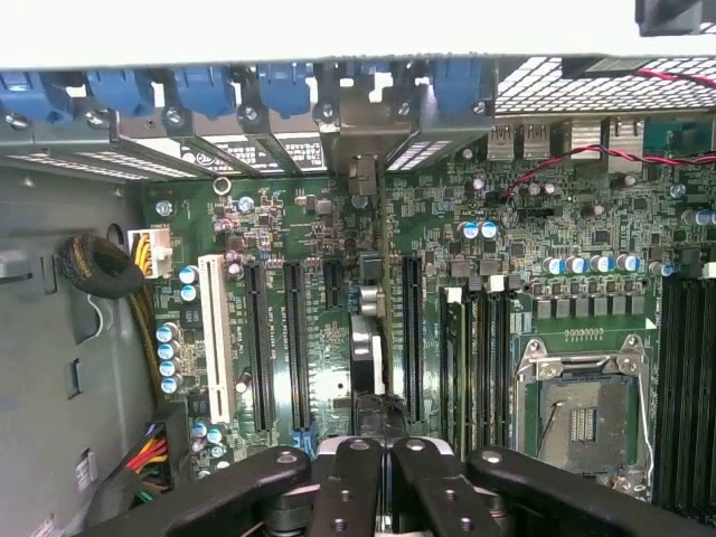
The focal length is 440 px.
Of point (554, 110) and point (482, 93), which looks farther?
point (554, 110)

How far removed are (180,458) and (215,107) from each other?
186mm

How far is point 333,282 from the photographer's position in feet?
0.751

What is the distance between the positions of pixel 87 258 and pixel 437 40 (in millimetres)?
151

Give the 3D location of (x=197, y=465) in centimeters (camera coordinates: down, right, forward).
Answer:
(10.5, -8.7, 23.8)

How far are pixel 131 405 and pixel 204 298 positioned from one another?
6.4 centimetres

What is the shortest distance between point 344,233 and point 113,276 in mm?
108

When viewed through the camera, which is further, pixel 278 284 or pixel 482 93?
pixel 278 284

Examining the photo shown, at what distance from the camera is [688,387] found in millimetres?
246

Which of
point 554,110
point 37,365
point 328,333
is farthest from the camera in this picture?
point 328,333

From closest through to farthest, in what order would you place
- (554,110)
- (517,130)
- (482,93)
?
(482,93), (554,110), (517,130)

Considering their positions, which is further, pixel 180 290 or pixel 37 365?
pixel 180 290

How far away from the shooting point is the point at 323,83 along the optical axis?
115 mm

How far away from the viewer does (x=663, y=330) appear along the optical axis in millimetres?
242

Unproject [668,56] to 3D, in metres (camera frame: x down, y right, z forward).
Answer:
(-0.040, 0.058, 0.081)

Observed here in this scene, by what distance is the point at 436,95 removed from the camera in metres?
0.109

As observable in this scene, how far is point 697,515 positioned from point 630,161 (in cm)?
20.8

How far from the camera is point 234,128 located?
0.120m

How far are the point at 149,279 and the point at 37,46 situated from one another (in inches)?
6.44

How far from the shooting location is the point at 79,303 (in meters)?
0.179

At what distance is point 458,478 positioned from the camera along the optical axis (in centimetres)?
9.3

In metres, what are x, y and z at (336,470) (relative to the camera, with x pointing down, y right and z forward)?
(0.043, -0.005, 0.096)

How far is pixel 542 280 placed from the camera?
0.775 feet
